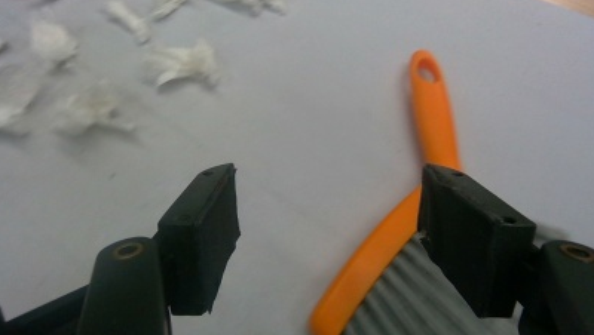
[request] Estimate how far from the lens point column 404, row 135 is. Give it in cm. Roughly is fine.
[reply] 21 centimetres.
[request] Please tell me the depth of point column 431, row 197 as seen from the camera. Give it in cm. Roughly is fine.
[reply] 9 centimetres.
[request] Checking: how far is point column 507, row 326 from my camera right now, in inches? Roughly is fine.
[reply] 6 inches.
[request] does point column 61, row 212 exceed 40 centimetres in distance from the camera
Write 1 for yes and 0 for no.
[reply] 0
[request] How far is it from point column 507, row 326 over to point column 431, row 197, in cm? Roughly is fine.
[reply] 11 centimetres.
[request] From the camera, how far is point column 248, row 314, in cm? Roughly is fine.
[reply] 16 centimetres.
